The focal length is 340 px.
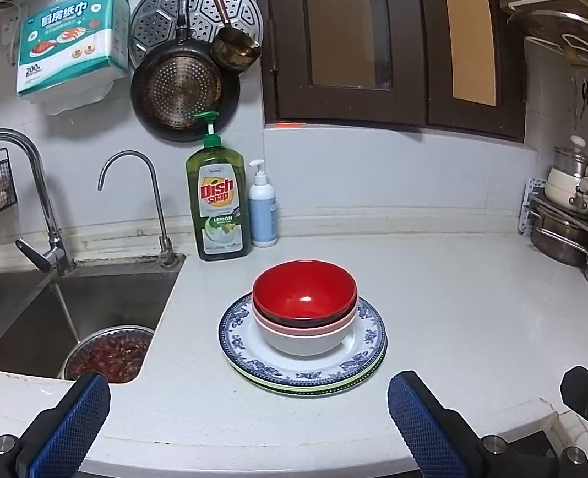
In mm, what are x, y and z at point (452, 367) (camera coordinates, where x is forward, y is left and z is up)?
(387, -213, -159)

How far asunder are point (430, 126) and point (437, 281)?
1.378 ft

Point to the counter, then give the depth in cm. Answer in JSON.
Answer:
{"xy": [473, 310], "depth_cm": 50.5}

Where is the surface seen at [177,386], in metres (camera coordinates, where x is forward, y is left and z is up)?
(0.359, 0.137, -0.175)

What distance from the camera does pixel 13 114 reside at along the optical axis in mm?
590

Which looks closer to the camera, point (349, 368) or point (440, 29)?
point (349, 368)

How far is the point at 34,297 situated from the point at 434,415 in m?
0.770

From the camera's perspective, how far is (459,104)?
30.19 inches

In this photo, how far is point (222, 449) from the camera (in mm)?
282

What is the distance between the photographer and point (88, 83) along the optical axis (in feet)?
1.726

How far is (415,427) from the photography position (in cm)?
8.7

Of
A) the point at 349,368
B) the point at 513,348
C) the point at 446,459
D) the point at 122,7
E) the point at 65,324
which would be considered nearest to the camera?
the point at 446,459

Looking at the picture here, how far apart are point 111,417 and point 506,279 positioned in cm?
72.3

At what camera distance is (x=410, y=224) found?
0.799 meters

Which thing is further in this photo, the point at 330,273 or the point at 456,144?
the point at 456,144

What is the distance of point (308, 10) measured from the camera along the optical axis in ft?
2.156

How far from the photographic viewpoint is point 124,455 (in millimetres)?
259

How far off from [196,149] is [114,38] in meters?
0.303
